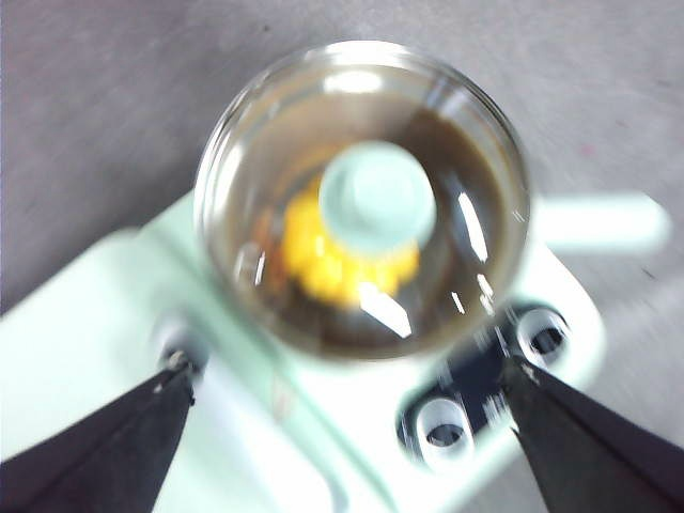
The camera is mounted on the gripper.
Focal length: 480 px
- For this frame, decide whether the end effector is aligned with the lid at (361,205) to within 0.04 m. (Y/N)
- Y
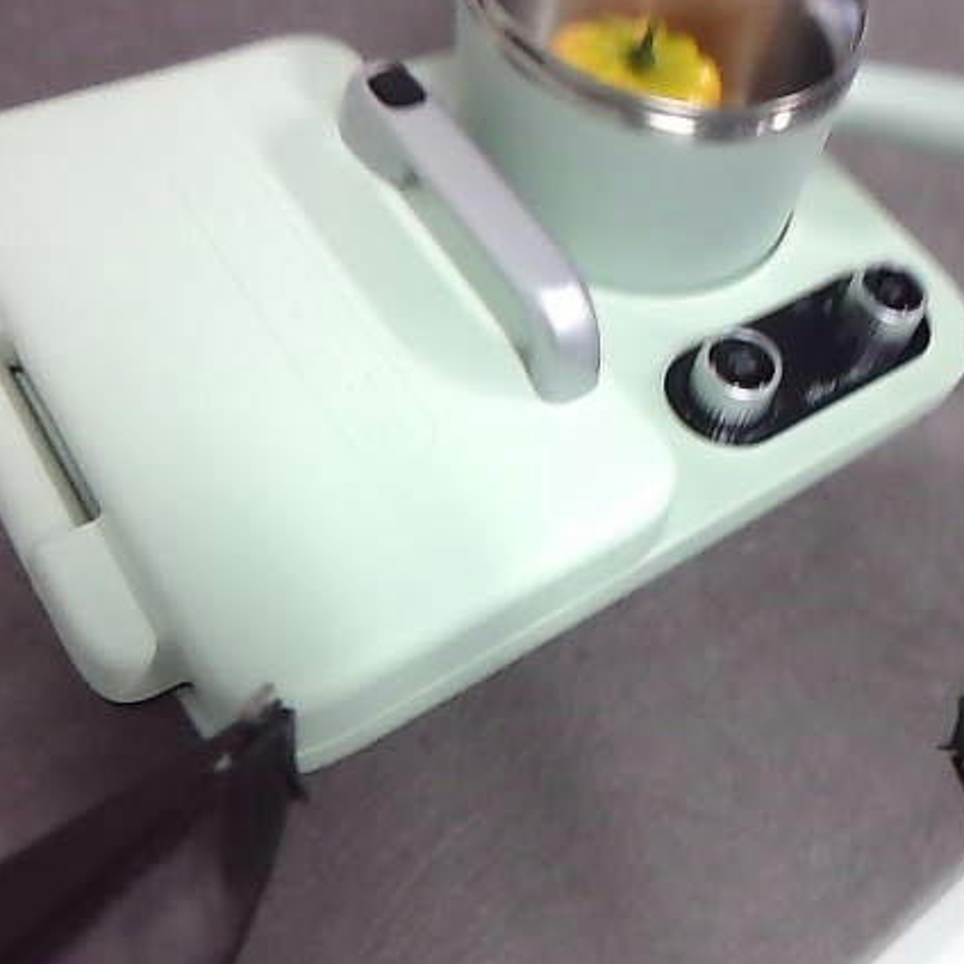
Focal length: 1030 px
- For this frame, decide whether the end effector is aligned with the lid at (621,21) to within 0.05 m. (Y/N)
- N
